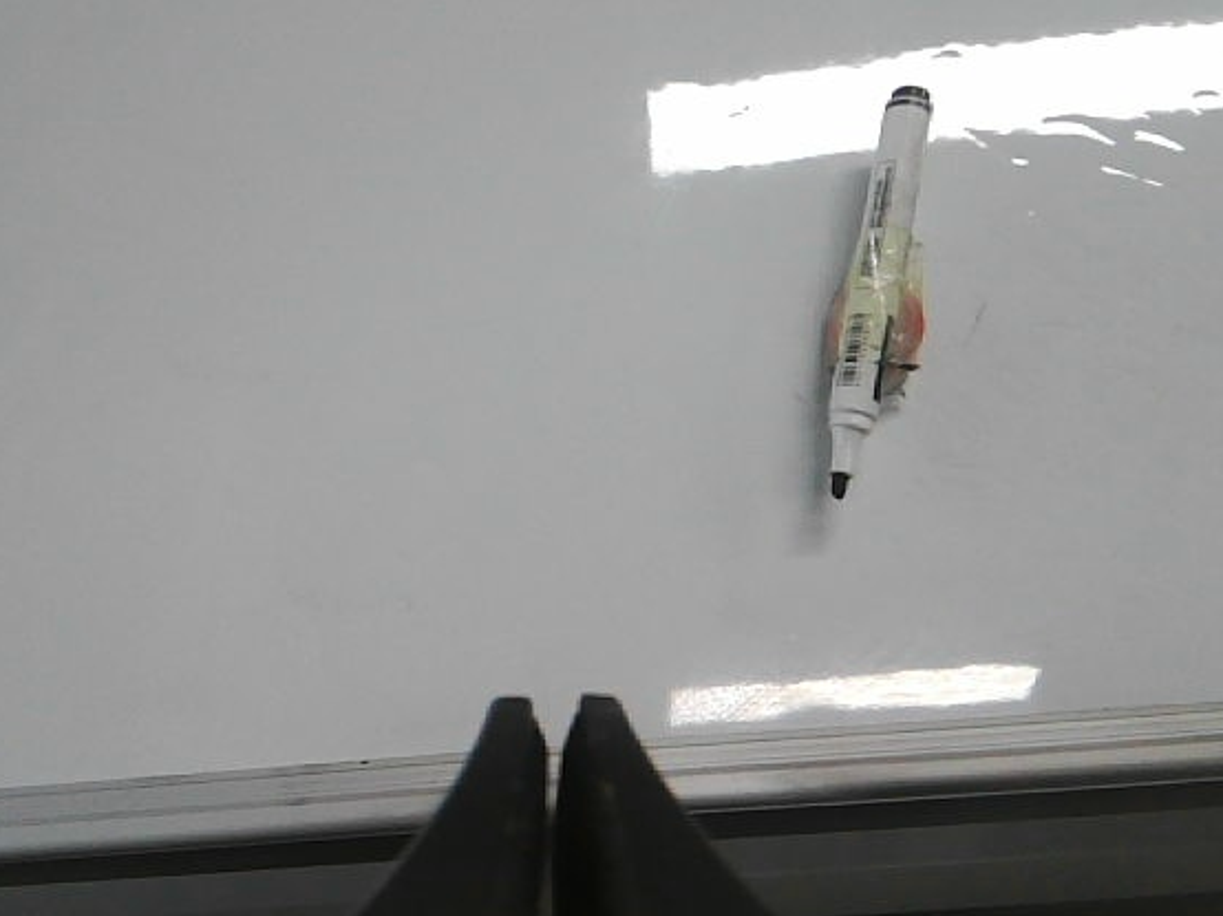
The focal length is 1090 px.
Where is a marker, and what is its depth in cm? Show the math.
Position in the image: (884, 246)
Edge pixels: (842, 498), (905, 86)
Apparent span = √((905 - 842)² + (498 - 86)²) = 417 px
Real span ≈ 13.5 cm
Depth = focal length × real span / apparent span = 1090 × 13.5 / 417 = 35.3 cm
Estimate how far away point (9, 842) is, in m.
0.32
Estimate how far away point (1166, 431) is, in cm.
34.2
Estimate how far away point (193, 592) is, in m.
0.34
